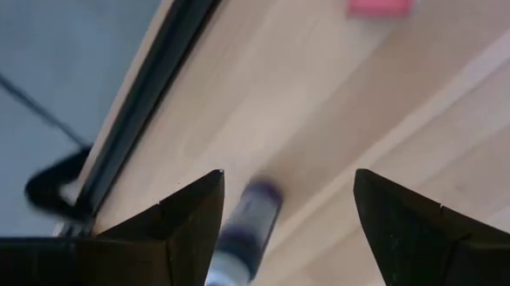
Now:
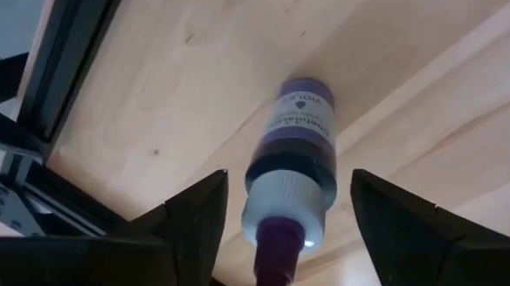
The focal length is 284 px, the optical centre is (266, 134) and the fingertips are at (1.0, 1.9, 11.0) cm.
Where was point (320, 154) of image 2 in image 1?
[250, 250]
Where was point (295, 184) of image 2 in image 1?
[229, 270]
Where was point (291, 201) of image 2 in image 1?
[226, 278]
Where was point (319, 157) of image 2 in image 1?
[249, 251]
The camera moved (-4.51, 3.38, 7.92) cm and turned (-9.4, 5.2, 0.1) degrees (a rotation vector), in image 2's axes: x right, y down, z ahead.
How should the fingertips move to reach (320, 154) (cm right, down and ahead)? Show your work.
In image 1: (250, 250)
Lens distortion: small
Corrected for the turn = (250, 250) rotated by (9.4, -5.2, -0.1) degrees = (226, 199)
Disparity in x = 226 - 320 = -94 px
Pixels from centre = 226 - 266 = -40 px
Depth = (focal length * move right - pixels from centre * move ahead) / disparity = (284 * (-4.51) - (-40) * 7.92) / (-94) = (-1280.84 - (-316.8)) / (-94) = -964.04 / (-94) = 10.3 cm
Right of the camera = (x - centre x) * depth / focal length = (320 - 266) * 10.3 / 284 = 2.0 cm
Down from the camera = (y - centre y) * depth / focal length = (154 - 134) * 10.3 / 284 = 0.7 cm
From the fingertips = (right, down, depth) - fingertips = (2.0, 0.7, 10.3) - (1.0, 1.9, 11.0) = (1.0, -1.2, -0.7) cm
If I closed now, would that point be between the fingertips? maybe
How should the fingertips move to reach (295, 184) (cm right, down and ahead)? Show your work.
In image 1: (229, 270)
Lens distortion: small
Corrected for the turn = (229, 270) rotated by (9.4, -5.2, -0.1) degrees = (206, 218)
Disparity in x = 206 - 295 = -89 px
Pixels from centre = 206 - 266 = -60 px
Depth = (focal length * move right - pixels from centre * move ahead) / disparity = (284 * (-4.51) - (-60) * 7.92) / (-89) = (-1280.84 - (-475.2)) / (-89) = -805.64 / (-89) = 9.1 cm
Right of the camera = (x - centre x) * depth / focal length = (295 - 266) * 9.1 / 284 = 0.9 cm
Down from the camera = (y - centre y) * depth / focal length = (184 - 134) * 9.1 / 284 = 1.6 cm
From the fingertips = (right, down, depth) - fingertips = (0.9, 1.6, 9.1) - (1.0, 1.9, 11.0) = (-0.1, -0.3, -1.9) cm
If I closed now, would that point be between the fingertips? yes
